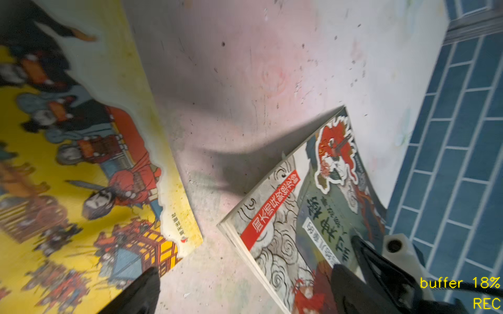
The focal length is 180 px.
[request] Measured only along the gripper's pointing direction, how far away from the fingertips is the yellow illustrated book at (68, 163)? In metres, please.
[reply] 0.019 meters
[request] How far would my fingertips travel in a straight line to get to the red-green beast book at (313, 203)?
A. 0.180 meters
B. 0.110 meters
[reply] B. 0.110 meters
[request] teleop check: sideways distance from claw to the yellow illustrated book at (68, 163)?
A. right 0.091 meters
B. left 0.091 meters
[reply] B. left 0.091 meters
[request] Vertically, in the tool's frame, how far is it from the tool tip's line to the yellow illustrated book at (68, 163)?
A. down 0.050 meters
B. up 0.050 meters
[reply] B. up 0.050 meters
